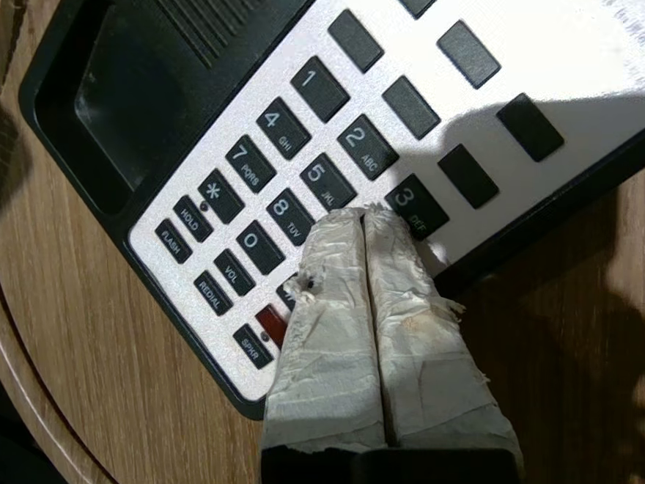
The distance separating the keys @ (292, 218) and point (133, 430) is roughly 14.4 cm.
Ranking point (196, 468) and the keys @ (292, 218) by depth, the farther comes out as point (196, 468).
Measured point to point, point (395, 308) and point (105, 174) are 12.5 cm apart.
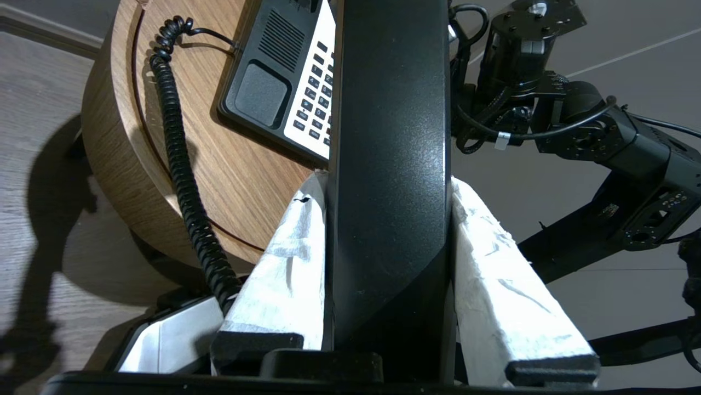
The distance separating point (82, 264) and the black phone handset @ (389, 137) is roughly 89.5 cm.
Ranking point (626, 86) and the black phone handset @ (389, 137) by depth, the farther comes out as point (626, 86).
Measured point to point, point (429, 175) and point (53, 284) are 90.5 cm apart.
